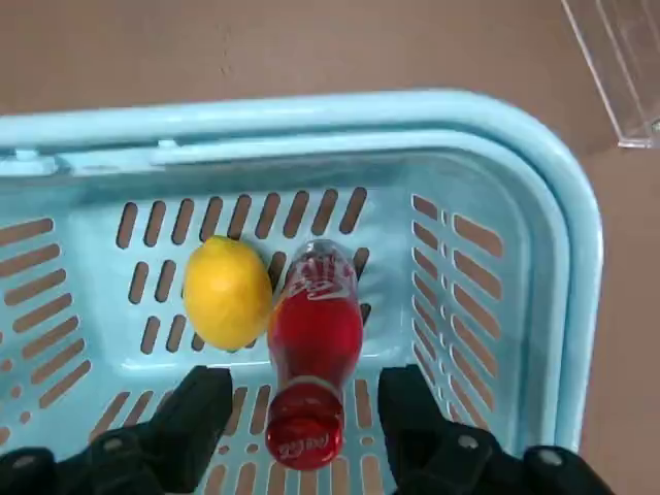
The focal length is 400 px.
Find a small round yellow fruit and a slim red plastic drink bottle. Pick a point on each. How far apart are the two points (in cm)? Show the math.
Small round yellow fruit: pixel (227, 292), depth ≈ 26.3 cm
Slim red plastic drink bottle: pixel (312, 345), depth ≈ 18.3 cm
Offset in the image plane ≈ 6.3 cm
Depth offset = 26.3 - 18.3 = 8.0 cm
Distance = √(offset in the image plane² + depth offset²) = √(6.3² + 8.0²) = 10.2 cm
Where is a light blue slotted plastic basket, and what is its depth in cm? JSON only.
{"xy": [536, 237], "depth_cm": 13.8}
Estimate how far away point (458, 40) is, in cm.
27.3
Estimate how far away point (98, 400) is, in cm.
30.6
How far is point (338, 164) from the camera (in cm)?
28.8
